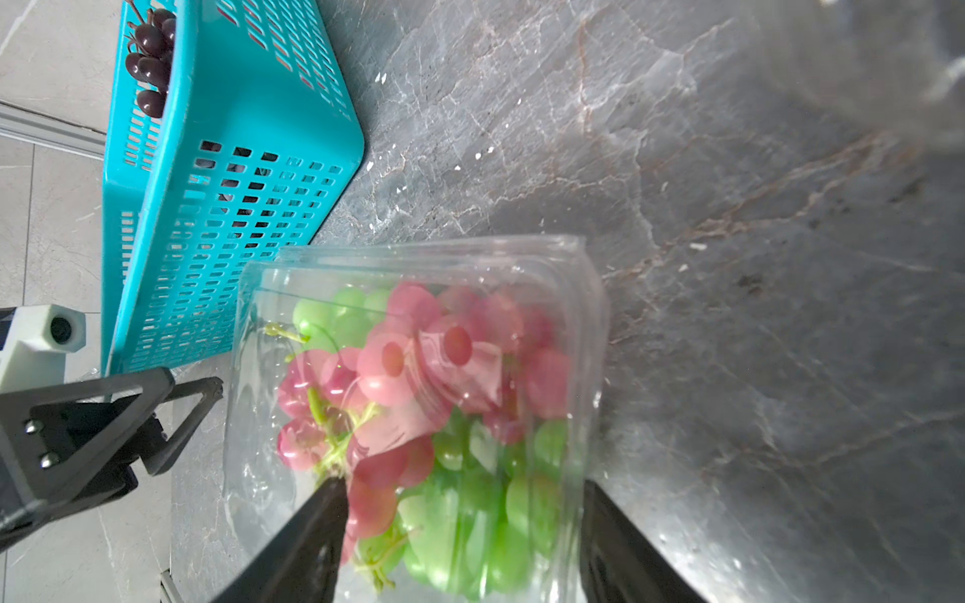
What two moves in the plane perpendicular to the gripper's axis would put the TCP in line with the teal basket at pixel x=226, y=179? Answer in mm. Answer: You'd move 126 millimetres left and 63 millimetres up.
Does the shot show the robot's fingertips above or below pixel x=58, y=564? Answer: The robot's fingertips appear above pixel x=58, y=564 in the shot.
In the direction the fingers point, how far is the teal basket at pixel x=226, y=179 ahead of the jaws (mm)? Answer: Something like 122 millimetres.
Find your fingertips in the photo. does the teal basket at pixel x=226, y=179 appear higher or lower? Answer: In the photo, the teal basket at pixel x=226, y=179 appears higher than the fingertips.
